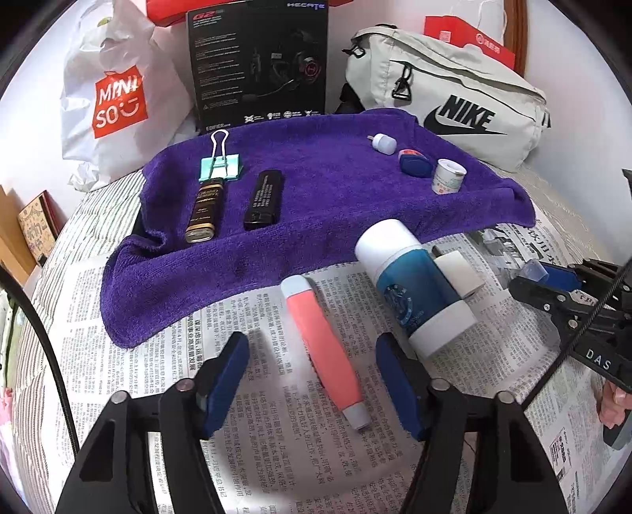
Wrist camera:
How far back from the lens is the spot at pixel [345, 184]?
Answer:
21.0 cm
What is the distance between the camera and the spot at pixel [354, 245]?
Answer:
14.3 cm
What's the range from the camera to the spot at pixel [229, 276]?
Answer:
12.9 cm
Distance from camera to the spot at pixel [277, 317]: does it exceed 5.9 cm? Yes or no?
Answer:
yes
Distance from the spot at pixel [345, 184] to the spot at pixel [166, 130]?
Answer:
27.9 cm
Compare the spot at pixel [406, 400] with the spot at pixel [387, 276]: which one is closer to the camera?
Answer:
the spot at pixel [406, 400]
